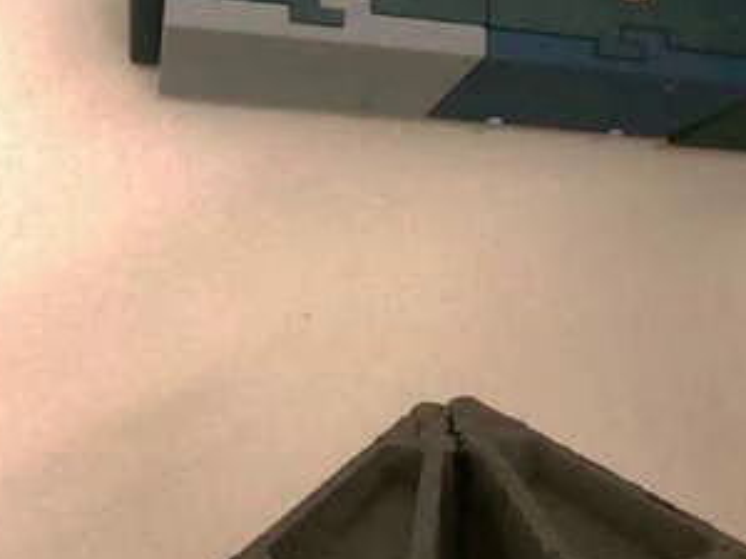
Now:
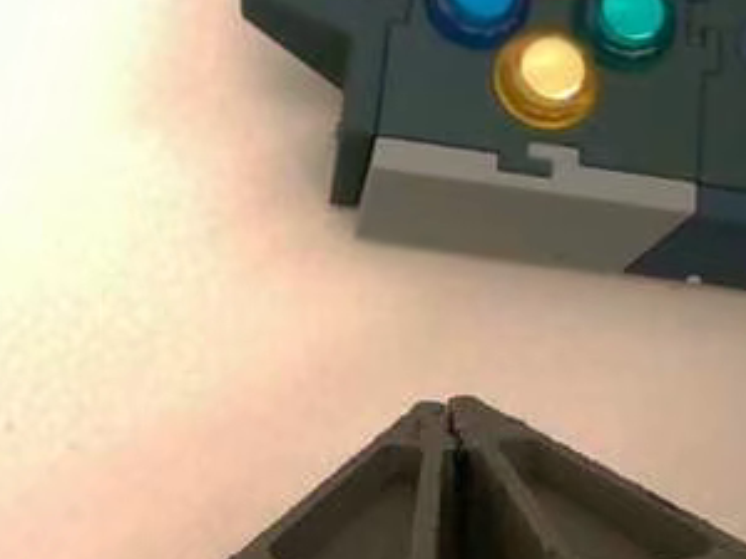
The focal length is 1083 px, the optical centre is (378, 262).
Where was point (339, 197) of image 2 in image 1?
[138, 55]
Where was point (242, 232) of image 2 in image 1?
[45, 94]
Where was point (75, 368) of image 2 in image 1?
out of view
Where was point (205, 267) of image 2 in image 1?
[9, 132]
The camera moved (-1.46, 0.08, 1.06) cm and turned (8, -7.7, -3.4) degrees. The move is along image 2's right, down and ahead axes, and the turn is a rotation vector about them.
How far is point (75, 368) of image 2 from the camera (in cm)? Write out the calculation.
Same point in image 1: out of view, so can't triangulate
Depth by eye ≈ 38.0 cm
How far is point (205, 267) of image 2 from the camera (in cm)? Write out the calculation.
Same point in image 1: (9, 132)
Lens distortion: small
Without the rotation = (9, 132) rotated by (-8, 7.7, 3.4) degrees = (171, 269)
Disparity in x = 171 - 205 = -34 px
Pixels from centre = 171 - 378 = -207 px
Depth = (focal length * move right - pixels from centre * move ahead) / disparity = (1083 * (-1.46) - (-207) * 1.06) / (-34) = (-1581.18 - (-219.42)) / (-34) = -1361.76 / (-34) = 40.1 cm
